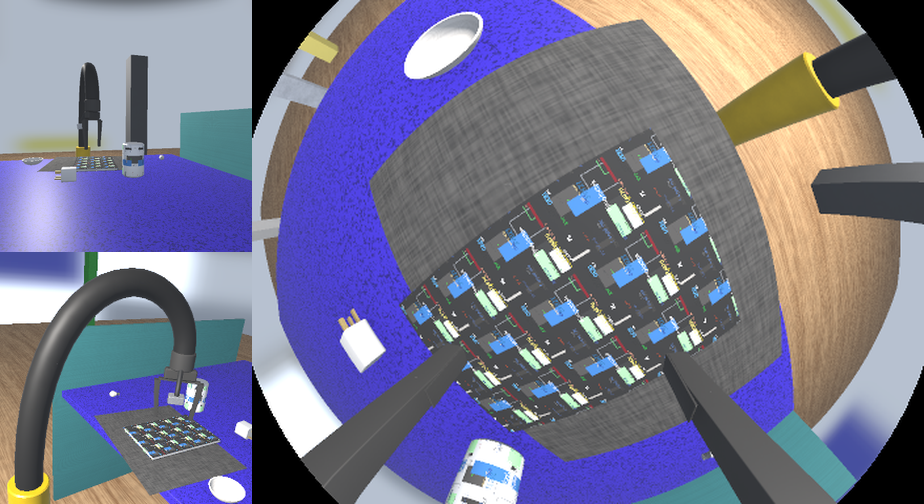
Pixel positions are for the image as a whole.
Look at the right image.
TCP to the can, side/vertical/depth components? (Unit: inches)
3.6 inches to the left, 7.5 inches down, 0.9 inches forward
How much should the claw move across and up or down to aim at the plug? (Unit: inches)
9.0 inches to the left, 2.0 inches down
In the end effector frame, what up/down move lines me up with the book? (Unit: inches)
0.6 inches up
Please state the horizontal and vertical adjustment that aligns the gripper's axis with the bowl. (Unit: inches)
4.6 inches to the left, 9.1 inches up
